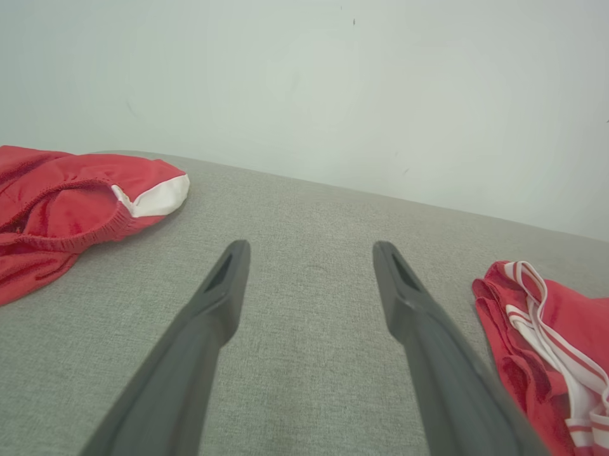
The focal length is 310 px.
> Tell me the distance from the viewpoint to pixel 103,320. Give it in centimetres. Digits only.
21.0
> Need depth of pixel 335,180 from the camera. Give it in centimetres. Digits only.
68.1
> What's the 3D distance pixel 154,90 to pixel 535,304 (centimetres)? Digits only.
68.2
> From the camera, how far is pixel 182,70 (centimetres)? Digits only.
58.1
